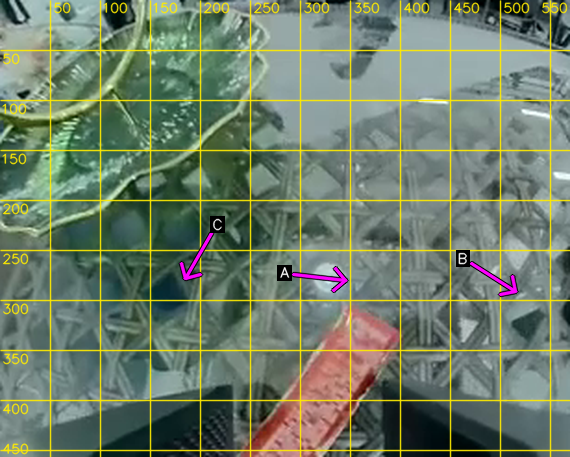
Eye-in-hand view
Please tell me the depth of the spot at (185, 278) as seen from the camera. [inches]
Roughly 6.1 in
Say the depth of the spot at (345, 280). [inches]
Roughly 5.6 in
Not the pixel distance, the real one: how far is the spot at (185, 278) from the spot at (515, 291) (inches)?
Roughly 7.4 in
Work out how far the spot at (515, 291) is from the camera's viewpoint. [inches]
Roughly 5.0 in
